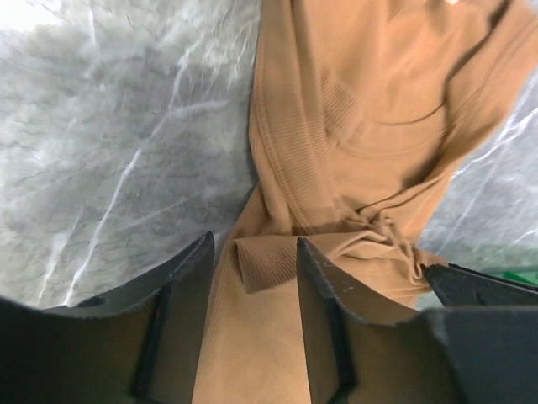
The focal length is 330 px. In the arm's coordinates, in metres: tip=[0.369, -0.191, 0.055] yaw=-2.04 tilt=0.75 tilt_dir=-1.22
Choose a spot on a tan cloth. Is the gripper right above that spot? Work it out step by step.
Tan cloth: at (376, 93)
Where the gripper would land: (217, 213)
Error right in the image ≈ 0.111 m
Error up in the image ≈ 0.062 m
Image right, in the arm's axes = (cos(yaw), sin(yaw)) = (cos(-2.04), sin(-2.04)) = (-0.452, -0.892)
Image up, in the arm's axes = (-sin(yaw), cos(yaw)) = (0.892, -0.452)
Move = error right × image right + error up × image up = 0.111 × (-0.452, -0.892) + 0.062 × (0.892, -0.452) = (0.005, -0.127) m
Target = tip + move = (0.369, -0.191) + (0.005, -0.127) = (0.374, -0.318) m
Length of the move = √(0.005² + (-0.127)²) = 0.127 m
Lined up (within 0.02 m)? 0.127 ≥ 0.02, so no
